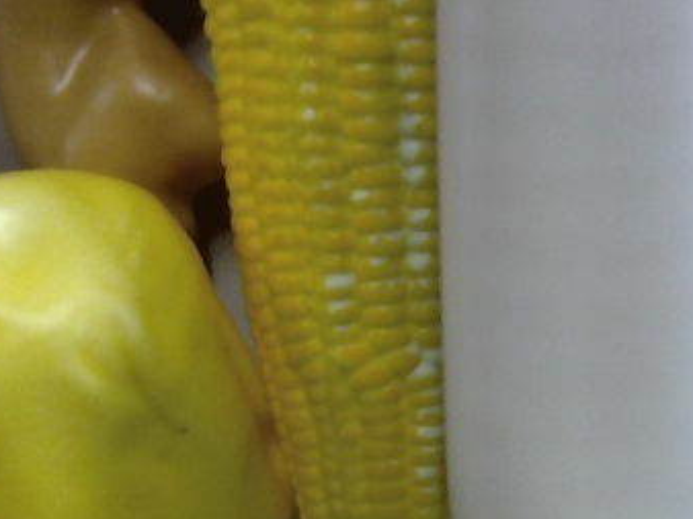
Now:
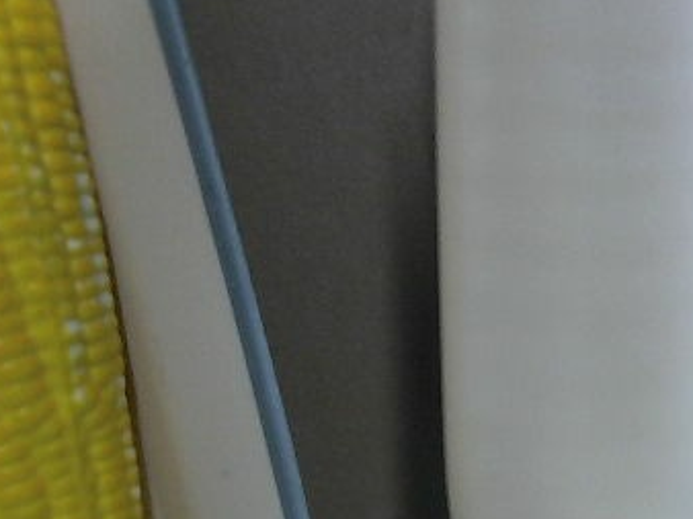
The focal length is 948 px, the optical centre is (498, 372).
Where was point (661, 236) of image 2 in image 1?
moved
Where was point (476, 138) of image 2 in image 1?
moved
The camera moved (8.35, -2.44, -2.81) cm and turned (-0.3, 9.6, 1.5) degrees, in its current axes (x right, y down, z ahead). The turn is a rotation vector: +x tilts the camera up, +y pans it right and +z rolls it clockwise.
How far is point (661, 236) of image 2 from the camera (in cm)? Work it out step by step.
Match in image 1: it moved, so can't triangulate
Depth ≈ 10.6 cm
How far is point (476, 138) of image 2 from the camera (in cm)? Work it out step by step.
Match in image 1: it moved, so can't triangulate
Depth ≈ 10.9 cm
